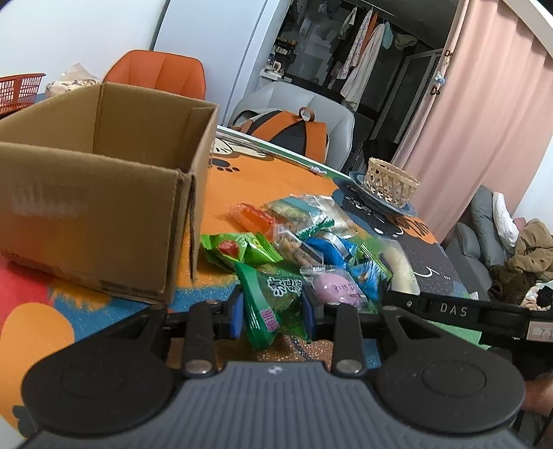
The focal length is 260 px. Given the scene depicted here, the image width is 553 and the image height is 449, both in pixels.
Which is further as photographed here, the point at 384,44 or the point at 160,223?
the point at 384,44

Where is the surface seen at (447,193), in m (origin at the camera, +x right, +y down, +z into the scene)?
(1.288, -0.274, 1.582)

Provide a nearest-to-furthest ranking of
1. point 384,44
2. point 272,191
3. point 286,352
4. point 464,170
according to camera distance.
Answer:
point 286,352 < point 272,191 < point 464,170 < point 384,44

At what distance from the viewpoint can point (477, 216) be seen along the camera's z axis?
157.9cm

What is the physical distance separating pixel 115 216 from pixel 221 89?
1154mm

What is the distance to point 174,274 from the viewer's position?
135mm

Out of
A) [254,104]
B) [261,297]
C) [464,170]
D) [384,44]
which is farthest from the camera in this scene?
[384,44]

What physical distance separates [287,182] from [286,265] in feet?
0.714

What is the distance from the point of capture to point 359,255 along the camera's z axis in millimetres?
258

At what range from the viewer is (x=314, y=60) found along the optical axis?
9.105 feet

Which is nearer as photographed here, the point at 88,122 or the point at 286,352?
the point at 286,352

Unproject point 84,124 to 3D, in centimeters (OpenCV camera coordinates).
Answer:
(-20.9, -11.7, 21.0)

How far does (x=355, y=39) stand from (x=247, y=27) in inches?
64.05

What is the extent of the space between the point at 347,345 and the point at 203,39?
1.292 m

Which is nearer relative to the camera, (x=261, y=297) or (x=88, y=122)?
(x=261, y=297)

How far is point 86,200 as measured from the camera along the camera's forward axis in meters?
0.099

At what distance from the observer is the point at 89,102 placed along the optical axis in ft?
0.655

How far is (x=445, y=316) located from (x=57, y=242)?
0.252m

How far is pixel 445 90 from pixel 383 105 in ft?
5.826

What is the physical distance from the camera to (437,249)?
0.439 meters

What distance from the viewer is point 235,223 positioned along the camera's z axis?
10.53 inches

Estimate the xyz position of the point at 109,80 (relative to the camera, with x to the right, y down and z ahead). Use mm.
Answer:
(-683, -625, 772)

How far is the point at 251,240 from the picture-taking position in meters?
0.210
